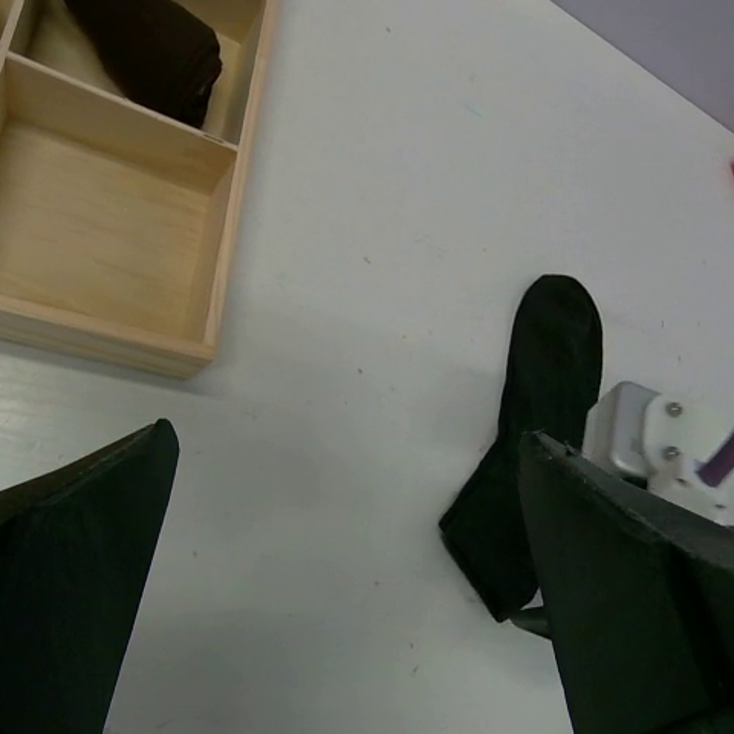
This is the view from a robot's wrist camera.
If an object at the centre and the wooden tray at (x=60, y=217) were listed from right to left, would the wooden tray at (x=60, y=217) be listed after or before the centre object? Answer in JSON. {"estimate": "after"}
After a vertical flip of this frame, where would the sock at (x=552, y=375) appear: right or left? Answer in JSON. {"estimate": "right"}
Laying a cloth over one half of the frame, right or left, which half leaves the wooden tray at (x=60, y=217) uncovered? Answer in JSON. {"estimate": "right"}
